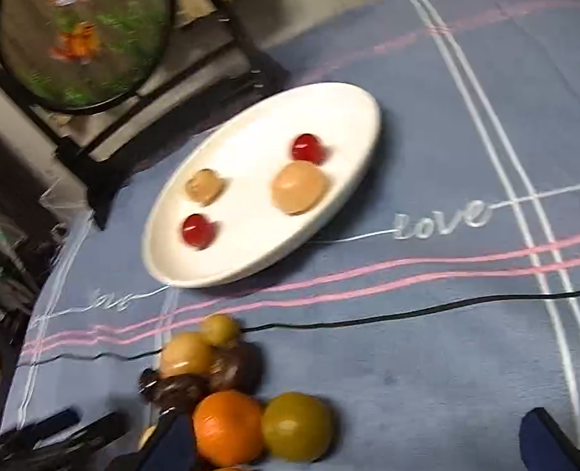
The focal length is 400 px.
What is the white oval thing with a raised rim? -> It is a shallow white dish or plate with a few small round items in it.
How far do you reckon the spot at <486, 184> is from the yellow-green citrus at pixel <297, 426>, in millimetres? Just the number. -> 195
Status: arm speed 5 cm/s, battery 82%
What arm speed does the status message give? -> 5 cm/s
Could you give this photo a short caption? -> Fruit on a blue-grey cloth
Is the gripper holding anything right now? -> No, nothing can be seen held between the dark fingertips at the bottom edge.
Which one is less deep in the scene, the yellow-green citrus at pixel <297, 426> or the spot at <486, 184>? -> yellow-green citrus at pixel <297, 426>
